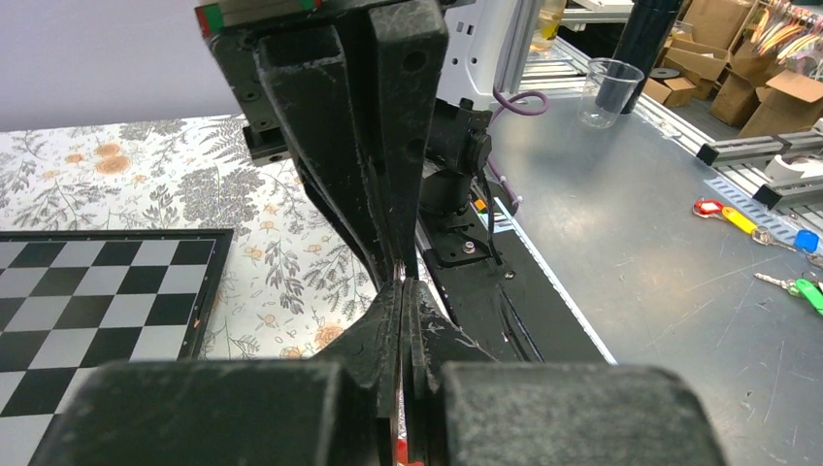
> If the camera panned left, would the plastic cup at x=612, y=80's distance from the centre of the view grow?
yes
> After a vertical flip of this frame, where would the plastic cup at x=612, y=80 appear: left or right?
right
